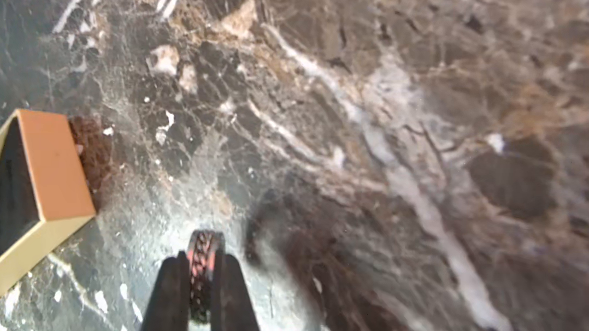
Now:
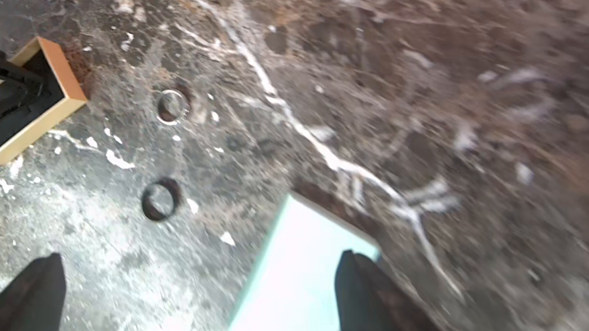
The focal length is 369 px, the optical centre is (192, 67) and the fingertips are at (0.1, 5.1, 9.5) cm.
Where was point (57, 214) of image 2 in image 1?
out of view
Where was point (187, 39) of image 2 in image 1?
[270, 138]
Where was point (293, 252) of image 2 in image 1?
out of view
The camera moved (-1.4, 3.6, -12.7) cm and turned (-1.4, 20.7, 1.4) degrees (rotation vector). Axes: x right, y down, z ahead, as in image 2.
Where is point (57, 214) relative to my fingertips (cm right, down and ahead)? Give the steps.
Match in image 1: out of view, so can't triangulate
Depth ≈ 25.0 cm
Right of the camera ≈ -9.2 cm
Down from the camera ≈ 9.3 cm
From the fingertips = (right, down, depth) - fingertips = (-9.2, 9.3, 25.0) - (0.1, 5.1, 9.5) = (-9.3, 4.2, 15.5) cm
Between the fingers? no
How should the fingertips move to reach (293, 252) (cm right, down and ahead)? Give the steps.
Match in image 1: out of view, so can't triangulate
Depth ≈ 19.8 cm
Right of the camera ≈ 5.4 cm
Down from the camera ≈ 9.3 cm
From the fingertips = (right, down, depth) - fingertips = (5.4, 9.3, 19.8) - (0.1, 5.1, 9.5) = (5.3, 4.2, 10.3) cm
Between the fingers? no
